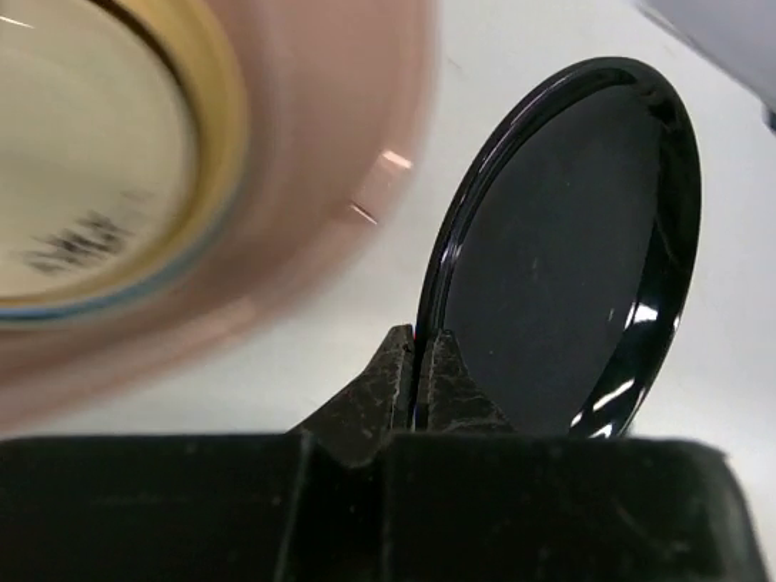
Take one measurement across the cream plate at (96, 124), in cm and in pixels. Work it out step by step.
True size ~ 13.8 cm
Edge pixels: (98, 6), (98, 276)
Apparent size = 276 - 6 = 270 px
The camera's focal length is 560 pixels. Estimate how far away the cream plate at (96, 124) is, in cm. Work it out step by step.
Depth = focal length * true size / apparent size = 560 * 13.8 / 270 = 28.6 cm
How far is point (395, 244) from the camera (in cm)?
42.1
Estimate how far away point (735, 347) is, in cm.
64.1
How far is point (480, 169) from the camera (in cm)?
13.5
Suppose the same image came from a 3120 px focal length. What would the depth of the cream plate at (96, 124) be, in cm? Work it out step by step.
Depth = focal length * true size / apparent size = 3120 * 13.8 / 270 = 159.5 cm
